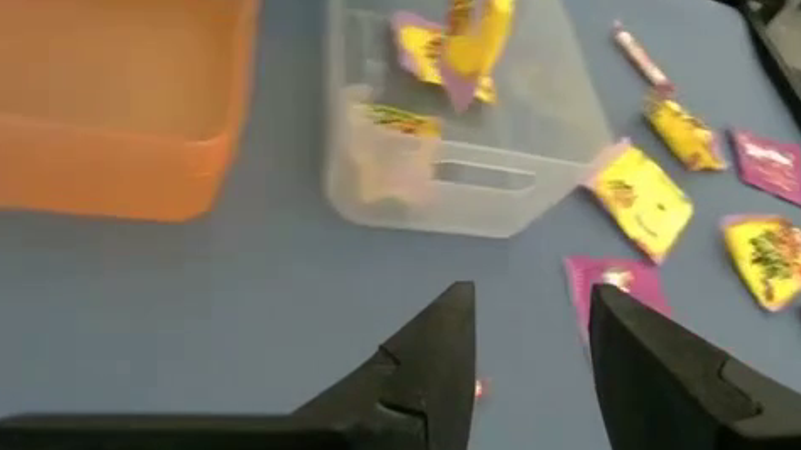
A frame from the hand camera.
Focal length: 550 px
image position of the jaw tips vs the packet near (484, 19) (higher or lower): lower
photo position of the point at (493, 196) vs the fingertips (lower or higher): higher
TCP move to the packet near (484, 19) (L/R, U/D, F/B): left: 11 millimeters, then up: 48 millimeters, then forward: 187 millimeters
